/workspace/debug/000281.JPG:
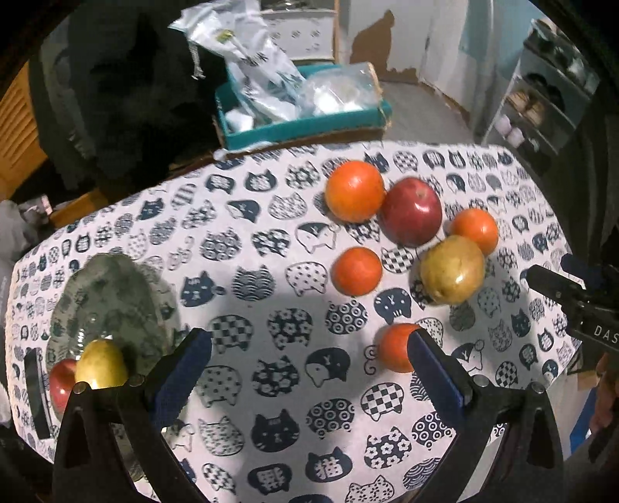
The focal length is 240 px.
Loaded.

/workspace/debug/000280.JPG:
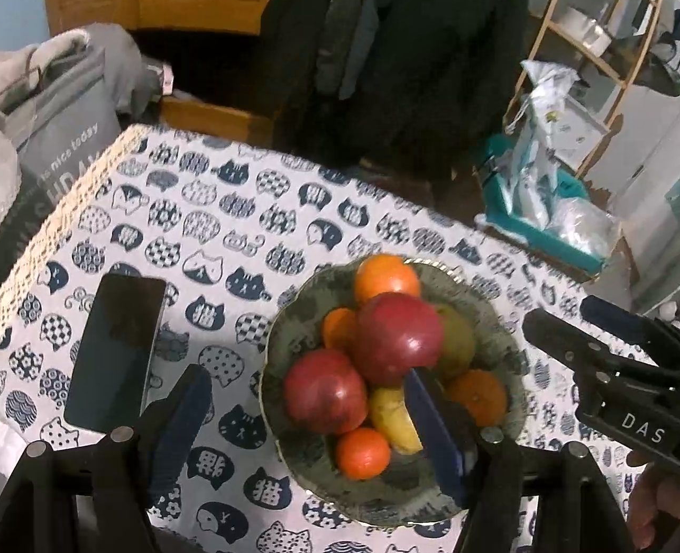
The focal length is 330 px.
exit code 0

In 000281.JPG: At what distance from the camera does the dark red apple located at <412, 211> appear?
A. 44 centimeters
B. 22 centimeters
B.
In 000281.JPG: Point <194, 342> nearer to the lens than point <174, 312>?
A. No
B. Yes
B.
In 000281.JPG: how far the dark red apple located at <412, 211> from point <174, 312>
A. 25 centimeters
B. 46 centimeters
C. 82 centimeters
A.
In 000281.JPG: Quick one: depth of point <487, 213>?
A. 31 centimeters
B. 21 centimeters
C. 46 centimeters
B.
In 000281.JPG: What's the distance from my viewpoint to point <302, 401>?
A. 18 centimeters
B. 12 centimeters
A.
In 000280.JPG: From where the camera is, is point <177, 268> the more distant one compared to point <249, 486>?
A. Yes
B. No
A.
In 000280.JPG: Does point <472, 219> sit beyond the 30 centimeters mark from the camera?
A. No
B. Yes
B.
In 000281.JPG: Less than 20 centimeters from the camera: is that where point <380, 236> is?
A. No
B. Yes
A.
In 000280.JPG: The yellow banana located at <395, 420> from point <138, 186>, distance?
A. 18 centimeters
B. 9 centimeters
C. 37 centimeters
C.
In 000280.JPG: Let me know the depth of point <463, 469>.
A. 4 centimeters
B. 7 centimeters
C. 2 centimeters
B.
